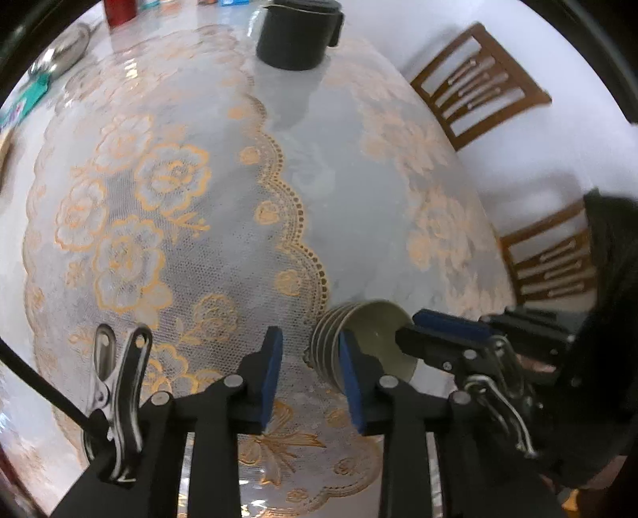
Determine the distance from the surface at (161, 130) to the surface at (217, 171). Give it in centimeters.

9cm or so.

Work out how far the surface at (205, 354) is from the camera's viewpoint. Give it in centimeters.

16cm from the camera.

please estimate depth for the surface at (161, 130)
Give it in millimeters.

It's roughly 178mm from the lens.

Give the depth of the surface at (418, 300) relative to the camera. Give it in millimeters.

215mm from the camera.

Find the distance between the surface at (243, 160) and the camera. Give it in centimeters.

It's roughly 19cm from the lens.

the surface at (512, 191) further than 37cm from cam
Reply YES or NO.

YES.

